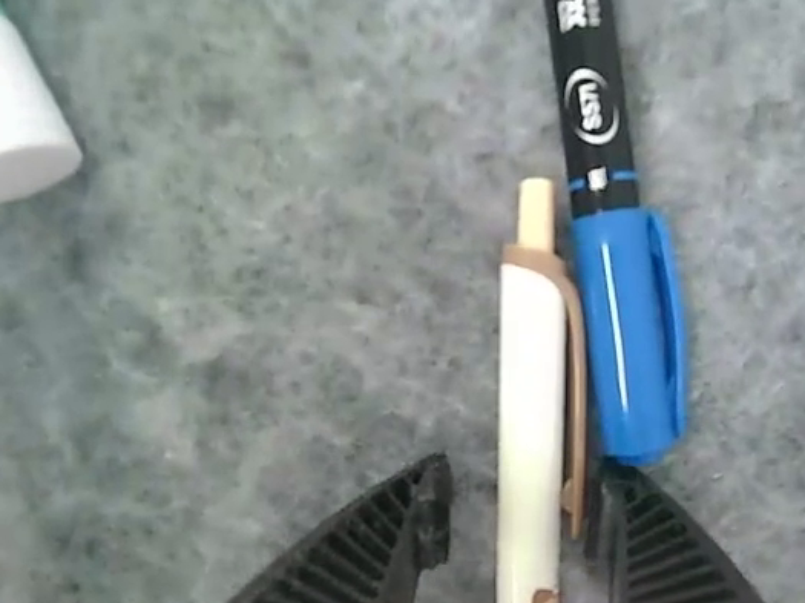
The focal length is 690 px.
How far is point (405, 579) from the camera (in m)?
0.11
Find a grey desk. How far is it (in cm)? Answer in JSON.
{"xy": [232, 339], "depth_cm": 14.9}
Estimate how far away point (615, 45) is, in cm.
13.2
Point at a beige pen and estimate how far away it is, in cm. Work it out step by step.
Pixel: (525, 339)
Edge pixels: (497, 456), (584, 458)
Span in the image = √((584 - 497)² + (458 - 456)²) = 87 px
Real span ≈ 1.8 cm
Distance = focal length · real span / span in the image = 690 · 1.8 / 87 = 14.3 cm
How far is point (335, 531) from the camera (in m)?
0.11
